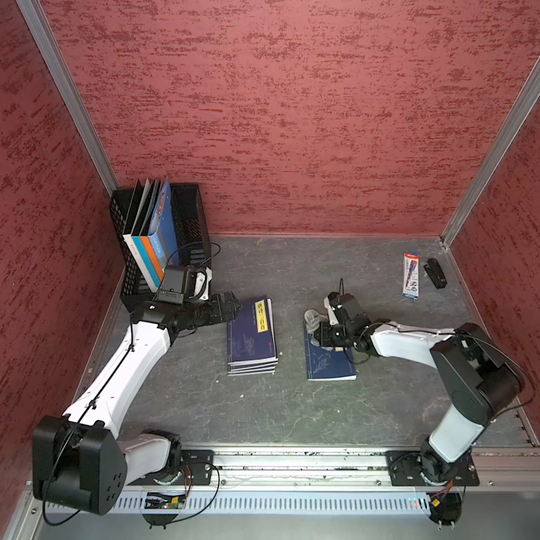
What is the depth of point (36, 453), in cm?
40.3
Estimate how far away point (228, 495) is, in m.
0.728
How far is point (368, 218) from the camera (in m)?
1.197
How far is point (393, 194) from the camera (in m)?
1.109
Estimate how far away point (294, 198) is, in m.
1.118
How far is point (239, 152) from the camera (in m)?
0.989
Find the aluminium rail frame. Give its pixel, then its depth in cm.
(531, 468), 77.5 cm
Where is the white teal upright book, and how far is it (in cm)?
(132, 236), 80.3 cm
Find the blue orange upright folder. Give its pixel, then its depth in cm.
(164, 232), 83.6 cm
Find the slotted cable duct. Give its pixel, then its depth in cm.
(314, 502), 71.8 cm
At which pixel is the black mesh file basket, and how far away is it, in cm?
(195, 236), 115.8 cm
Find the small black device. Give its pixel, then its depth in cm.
(432, 268), 109.7 cm
